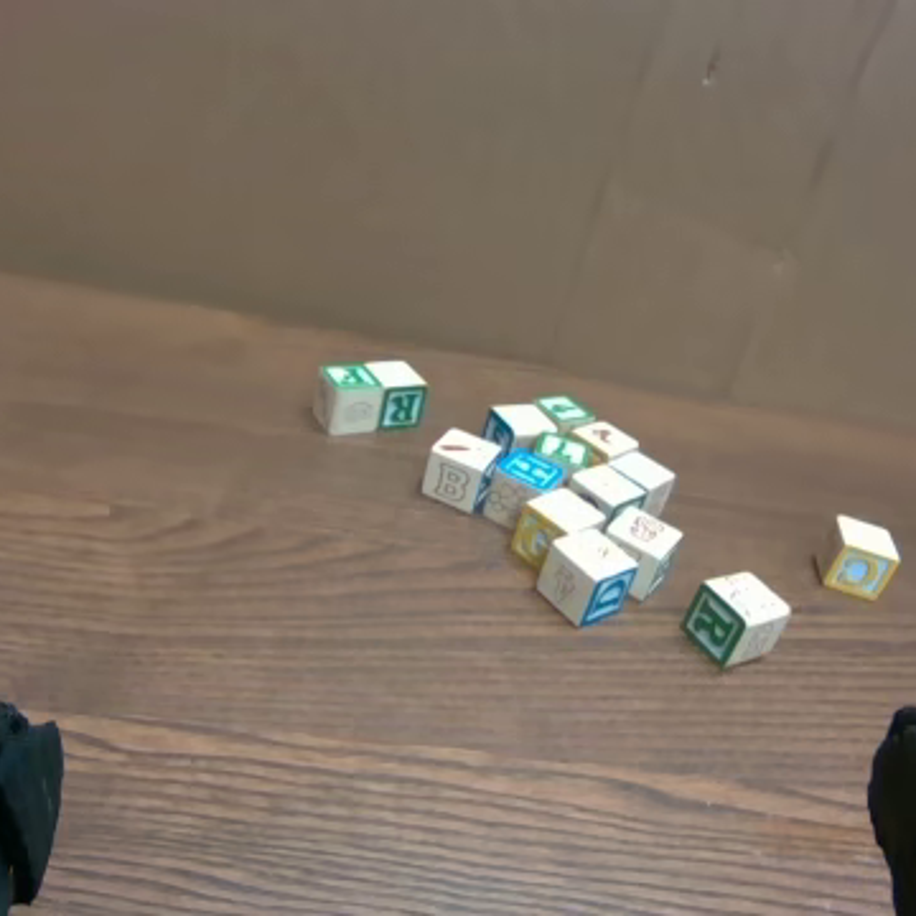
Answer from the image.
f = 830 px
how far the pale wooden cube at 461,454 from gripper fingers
333 mm
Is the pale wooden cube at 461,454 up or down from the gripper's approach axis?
down
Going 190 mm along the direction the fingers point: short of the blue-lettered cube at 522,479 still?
yes
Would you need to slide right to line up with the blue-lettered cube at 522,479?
yes
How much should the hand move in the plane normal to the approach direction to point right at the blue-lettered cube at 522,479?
43 mm right / 120 mm down
